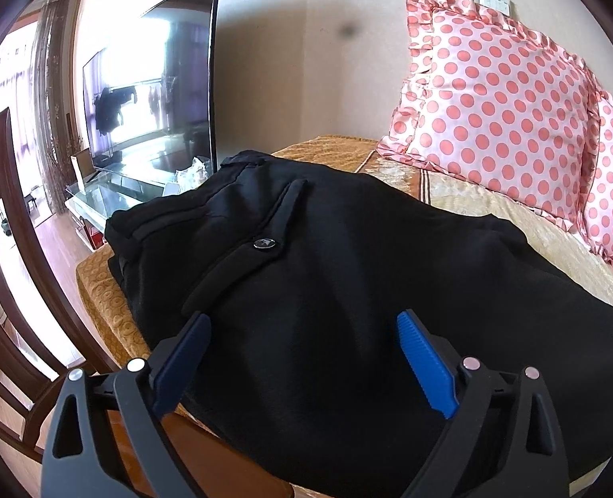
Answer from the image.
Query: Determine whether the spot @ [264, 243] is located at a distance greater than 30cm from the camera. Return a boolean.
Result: false
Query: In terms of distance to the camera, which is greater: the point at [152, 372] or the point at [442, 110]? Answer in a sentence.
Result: Of the point at [152, 372] and the point at [442, 110], the more remote from the camera is the point at [442, 110].
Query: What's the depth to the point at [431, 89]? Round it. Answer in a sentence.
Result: Judging by eye, the point at [431, 89] is 36cm from the camera.
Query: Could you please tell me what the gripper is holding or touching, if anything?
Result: The gripper does not appear to be holding anything, as its jaws are open over the bed.
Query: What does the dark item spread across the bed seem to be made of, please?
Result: It seems to be made of black fabric.
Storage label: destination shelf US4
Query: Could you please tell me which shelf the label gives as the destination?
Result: Shelf US4
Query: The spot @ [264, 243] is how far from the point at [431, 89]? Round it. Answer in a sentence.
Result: The distance of the point at [431, 89] from the spot @ [264, 243] is about 46cm.
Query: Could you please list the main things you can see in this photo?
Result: Bed, black garment, polka-dot pillows, screen, glass-topped stand, wooden chair, gripper jaws
